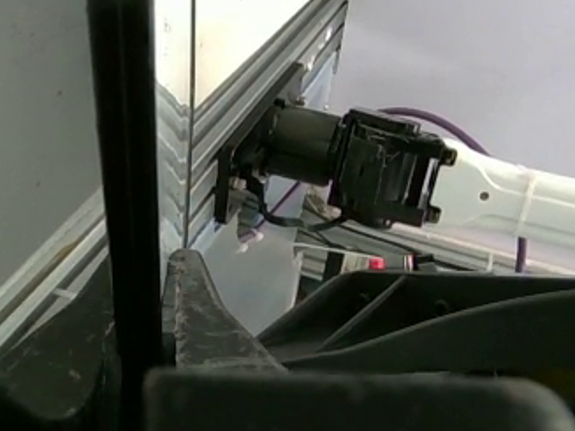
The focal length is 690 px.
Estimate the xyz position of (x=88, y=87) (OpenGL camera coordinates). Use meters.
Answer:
(-0.085, 0.055, -0.287)

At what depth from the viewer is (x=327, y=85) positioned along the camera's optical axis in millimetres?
859

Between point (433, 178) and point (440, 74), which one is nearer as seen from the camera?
point (433, 178)

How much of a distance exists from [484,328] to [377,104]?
0.71 meters

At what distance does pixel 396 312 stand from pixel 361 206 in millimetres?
336

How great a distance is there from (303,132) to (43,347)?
0.50m

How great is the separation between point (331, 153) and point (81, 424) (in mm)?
517

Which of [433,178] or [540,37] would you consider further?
[540,37]

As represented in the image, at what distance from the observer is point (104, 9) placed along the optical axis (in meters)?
0.06

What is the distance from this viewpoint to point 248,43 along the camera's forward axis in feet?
1.65

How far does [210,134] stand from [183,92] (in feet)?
0.24

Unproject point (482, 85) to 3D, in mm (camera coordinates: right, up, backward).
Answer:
(222, 151, -830)

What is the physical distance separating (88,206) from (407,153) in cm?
29.2

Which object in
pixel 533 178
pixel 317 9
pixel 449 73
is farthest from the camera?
pixel 449 73

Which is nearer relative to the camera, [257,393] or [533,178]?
[257,393]

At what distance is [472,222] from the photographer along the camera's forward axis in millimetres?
550

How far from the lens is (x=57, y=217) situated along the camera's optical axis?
29.1 centimetres

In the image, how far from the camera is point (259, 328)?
0.88 m

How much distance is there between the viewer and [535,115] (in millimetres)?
831

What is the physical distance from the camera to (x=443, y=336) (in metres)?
0.19

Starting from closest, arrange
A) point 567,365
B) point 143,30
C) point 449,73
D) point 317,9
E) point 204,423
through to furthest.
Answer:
point 204,423 → point 143,30 → point 567,365 → point 317,9 → point 449,73

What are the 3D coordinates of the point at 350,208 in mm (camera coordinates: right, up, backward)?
(49, 6, -567)

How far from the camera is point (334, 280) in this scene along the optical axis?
0.24 meters
